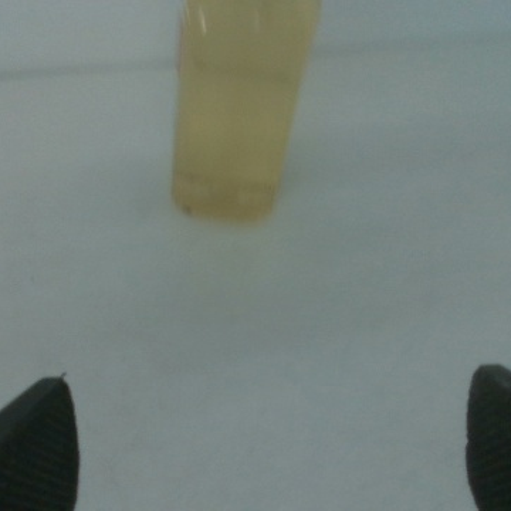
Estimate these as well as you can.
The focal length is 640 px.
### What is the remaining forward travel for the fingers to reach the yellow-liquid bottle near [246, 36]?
20.0 centimetres

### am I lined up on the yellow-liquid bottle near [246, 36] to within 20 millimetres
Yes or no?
no

